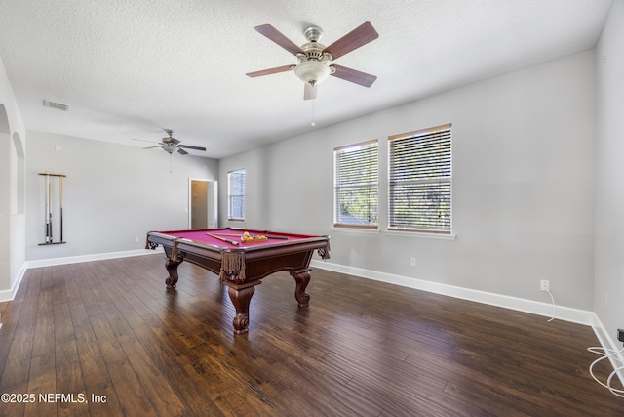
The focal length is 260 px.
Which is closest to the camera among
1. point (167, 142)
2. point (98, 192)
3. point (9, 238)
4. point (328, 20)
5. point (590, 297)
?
point (328, 20)

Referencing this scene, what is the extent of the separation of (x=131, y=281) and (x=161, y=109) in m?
2.76

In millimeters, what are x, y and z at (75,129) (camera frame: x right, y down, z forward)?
(-4677, -1562, 5164)

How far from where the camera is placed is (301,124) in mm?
4941

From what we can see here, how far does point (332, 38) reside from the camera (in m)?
2.39

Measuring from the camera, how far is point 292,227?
568 centimetres

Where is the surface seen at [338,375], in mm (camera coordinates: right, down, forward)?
(185, 1153, 1806)

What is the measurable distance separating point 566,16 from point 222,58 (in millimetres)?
3067

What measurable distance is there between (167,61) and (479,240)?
4120 millimetres

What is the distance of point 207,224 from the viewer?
27.9 feet

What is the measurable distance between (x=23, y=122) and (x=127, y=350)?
5.18 m

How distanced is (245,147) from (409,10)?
209 inches

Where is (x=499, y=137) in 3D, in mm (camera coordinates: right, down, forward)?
(2209, -838, 3072)

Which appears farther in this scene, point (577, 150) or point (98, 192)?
point (98, 192)

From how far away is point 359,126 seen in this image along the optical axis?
177 inches

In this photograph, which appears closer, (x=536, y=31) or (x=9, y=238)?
(x=536, y=31)

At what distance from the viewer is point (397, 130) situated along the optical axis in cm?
398

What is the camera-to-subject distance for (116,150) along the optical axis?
624 centimetres

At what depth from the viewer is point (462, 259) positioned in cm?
335

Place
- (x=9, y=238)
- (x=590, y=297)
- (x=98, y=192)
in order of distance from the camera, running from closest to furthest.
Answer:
(x=590, y=297), (x=9, y=238), (x=98, y=192)

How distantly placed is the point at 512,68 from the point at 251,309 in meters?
4.02

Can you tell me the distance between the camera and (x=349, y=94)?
11.8 feet

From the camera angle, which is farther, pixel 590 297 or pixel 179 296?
pixel 179 296
